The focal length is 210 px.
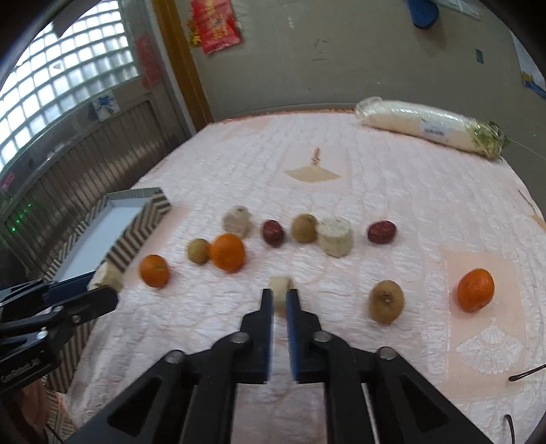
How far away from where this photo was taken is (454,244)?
0.15 metres

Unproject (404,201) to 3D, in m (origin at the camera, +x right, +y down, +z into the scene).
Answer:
(0.146, -0.046, 0.200)

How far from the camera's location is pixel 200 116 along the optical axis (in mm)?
689

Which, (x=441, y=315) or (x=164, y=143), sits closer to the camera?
(x=441, y=315)

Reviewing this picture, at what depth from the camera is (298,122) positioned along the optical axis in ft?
1.40

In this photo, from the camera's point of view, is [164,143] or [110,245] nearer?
[110,245]

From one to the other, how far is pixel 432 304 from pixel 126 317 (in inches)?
11.05

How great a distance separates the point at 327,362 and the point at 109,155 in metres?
0.69

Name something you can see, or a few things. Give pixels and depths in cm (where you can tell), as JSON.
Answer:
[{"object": "small pale chunk", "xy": [280, 285]}, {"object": "wrapped white radish", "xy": [426, 126], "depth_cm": 25.7}]

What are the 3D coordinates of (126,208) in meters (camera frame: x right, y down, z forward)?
(-0.291, -0.067, 0.335)

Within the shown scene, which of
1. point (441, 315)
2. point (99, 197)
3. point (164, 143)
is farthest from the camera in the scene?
point (164, 143)

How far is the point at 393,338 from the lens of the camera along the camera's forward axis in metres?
0.12

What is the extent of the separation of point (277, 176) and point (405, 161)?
19.4cm

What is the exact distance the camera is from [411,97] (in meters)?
0.43

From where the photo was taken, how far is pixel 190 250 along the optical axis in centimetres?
19.0

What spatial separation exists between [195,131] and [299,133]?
53.0cm

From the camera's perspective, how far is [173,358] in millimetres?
63

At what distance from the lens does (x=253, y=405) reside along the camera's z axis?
107 mm
